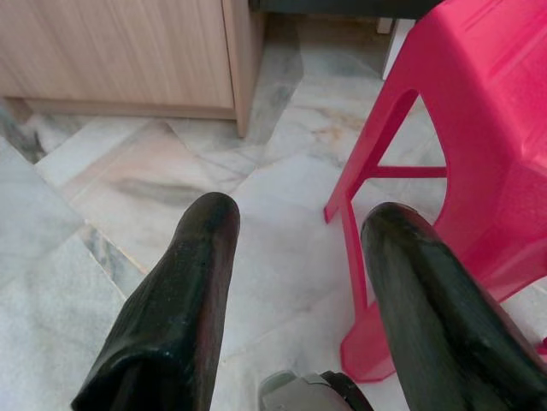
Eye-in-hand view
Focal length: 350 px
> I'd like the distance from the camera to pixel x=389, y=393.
542 mm
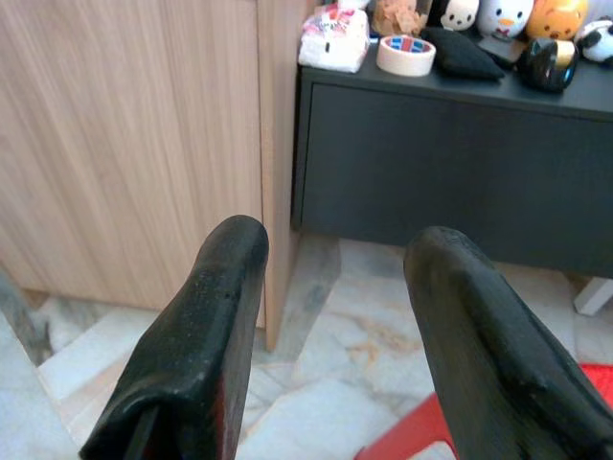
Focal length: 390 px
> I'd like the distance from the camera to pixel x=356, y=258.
1105 mm
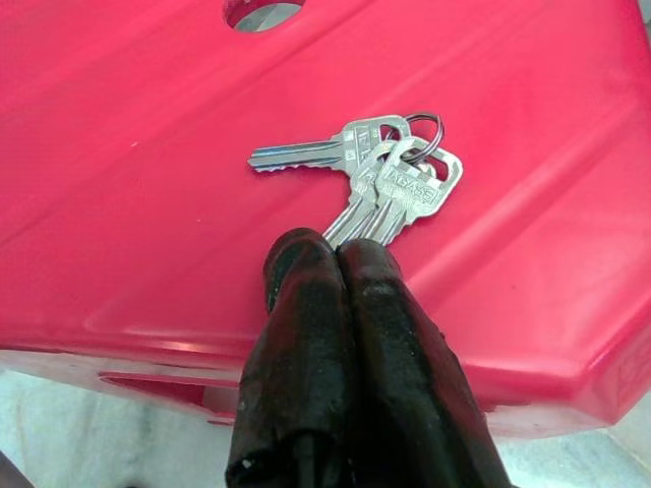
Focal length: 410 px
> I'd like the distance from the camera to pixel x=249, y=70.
144 mm
